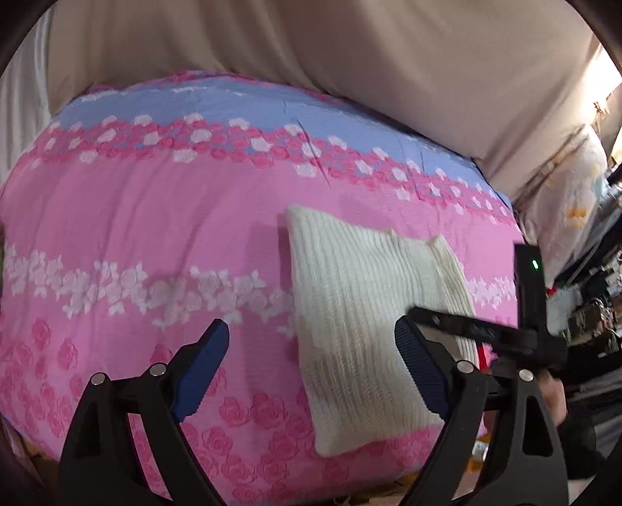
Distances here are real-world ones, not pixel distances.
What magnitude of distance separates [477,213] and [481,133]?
0.804 feet

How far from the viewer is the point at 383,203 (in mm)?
396

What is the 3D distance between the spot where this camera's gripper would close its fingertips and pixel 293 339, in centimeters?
13.2

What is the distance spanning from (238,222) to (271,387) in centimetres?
19.7

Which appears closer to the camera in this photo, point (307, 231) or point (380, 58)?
point (307, 231)

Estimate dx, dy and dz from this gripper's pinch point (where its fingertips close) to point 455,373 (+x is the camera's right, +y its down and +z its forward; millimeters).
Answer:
(53, 9, -63)

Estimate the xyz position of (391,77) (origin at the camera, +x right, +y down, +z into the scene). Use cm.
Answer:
(18.7, -40.4, 42.0)

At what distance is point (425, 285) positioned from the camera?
0.286m

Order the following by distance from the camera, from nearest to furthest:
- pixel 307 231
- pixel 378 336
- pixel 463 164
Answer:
pixel 378 336 < pixel 307 231 < pixel 463 164

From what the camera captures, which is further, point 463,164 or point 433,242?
point 463,164

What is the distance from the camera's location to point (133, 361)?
172 millimetres

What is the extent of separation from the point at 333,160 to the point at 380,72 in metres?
0.276

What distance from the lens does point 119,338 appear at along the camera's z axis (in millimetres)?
176

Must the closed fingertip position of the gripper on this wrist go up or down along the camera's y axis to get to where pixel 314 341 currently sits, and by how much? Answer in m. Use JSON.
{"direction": "down", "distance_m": 0.044}

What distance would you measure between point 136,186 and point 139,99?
10.82 inches

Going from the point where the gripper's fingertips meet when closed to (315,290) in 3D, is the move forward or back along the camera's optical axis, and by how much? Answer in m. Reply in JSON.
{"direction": "forward", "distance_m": 0.094}

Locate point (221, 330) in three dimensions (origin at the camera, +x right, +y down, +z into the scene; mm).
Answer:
(-43, 37, 104)

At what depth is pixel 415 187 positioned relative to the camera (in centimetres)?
45.8

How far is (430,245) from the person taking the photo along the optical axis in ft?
1.123

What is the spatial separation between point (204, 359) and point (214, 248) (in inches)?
7.67

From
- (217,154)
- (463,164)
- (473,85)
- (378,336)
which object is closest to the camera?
(378,336)

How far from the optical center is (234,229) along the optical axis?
280mm

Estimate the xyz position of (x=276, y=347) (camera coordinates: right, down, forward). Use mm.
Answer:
(-36, 101, 237)

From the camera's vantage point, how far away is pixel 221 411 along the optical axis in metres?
0.185

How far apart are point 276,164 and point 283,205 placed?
0.082 meters

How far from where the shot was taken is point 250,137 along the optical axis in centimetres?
36.5

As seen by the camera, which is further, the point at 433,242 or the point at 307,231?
the point at 433,242
